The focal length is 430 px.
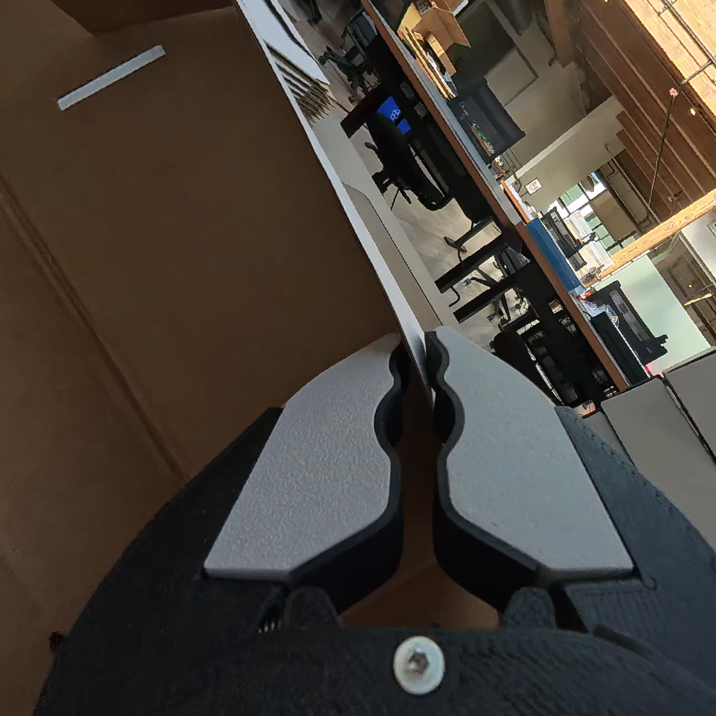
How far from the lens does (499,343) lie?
1937 mm

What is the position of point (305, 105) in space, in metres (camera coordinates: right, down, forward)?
(-0.050, -0.275, 0.490)

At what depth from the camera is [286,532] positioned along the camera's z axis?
0.071 metres

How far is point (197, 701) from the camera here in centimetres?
4.9

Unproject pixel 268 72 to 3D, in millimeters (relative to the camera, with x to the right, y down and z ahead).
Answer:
(-27, -94, 149)

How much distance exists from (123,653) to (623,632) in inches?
2.50

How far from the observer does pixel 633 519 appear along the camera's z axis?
6.5 cm

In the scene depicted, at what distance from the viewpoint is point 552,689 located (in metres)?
0.045

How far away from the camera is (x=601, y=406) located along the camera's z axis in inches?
14.06

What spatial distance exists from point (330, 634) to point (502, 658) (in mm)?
21

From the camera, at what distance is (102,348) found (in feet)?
0.551

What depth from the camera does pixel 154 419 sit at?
16.8cm

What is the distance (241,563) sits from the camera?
68mm

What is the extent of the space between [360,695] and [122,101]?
179 millimetres

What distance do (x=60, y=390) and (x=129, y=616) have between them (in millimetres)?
121

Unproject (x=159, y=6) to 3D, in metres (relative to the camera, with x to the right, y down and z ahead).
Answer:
(-0.060, -0.110, 0.149)
